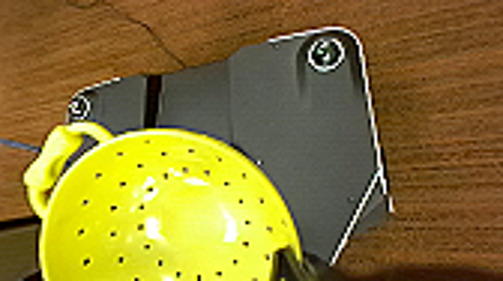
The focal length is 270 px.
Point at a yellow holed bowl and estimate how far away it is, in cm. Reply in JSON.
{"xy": [169, 210], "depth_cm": 14.6}
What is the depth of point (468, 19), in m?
0.58
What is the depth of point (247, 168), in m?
0.13
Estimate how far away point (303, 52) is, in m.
0.45
